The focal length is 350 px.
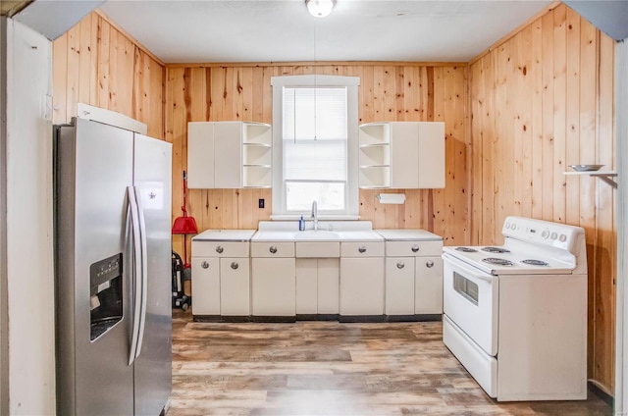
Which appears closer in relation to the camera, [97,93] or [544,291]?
[544,291]

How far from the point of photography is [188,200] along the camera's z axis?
156 inches

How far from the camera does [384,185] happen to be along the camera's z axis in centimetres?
387

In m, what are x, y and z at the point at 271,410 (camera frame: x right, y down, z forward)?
(-0.26, 1.23, 2.13)

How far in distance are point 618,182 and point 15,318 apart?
1.99 meters

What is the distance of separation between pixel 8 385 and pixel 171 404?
1334mm

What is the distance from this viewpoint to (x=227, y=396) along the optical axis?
2.26 meters

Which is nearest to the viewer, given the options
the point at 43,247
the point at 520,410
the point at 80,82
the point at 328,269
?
the point at 43,247

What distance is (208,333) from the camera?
3.25 m

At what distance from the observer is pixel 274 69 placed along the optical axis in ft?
12.9

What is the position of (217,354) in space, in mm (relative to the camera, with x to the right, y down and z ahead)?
(-783, 1188, 2840)

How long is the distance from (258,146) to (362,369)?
2494mm

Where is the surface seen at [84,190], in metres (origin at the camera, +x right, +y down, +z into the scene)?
(-0.85, -0.06, 1.31)

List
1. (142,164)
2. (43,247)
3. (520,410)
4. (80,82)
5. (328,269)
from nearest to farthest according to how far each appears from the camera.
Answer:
(43,247)
(142,164)
(520,410)
(80,82)
(328,269)

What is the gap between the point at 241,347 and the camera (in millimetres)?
2961

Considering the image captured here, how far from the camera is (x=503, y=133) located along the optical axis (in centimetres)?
330

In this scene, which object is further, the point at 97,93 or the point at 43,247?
the point at 97,93

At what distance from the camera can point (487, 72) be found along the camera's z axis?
359 centimetres

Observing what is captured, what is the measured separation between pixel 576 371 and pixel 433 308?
1374 millimetres

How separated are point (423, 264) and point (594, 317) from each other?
142 centimetres

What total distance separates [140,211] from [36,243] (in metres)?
0.49

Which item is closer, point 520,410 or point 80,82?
point 520,410

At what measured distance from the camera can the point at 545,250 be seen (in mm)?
2457
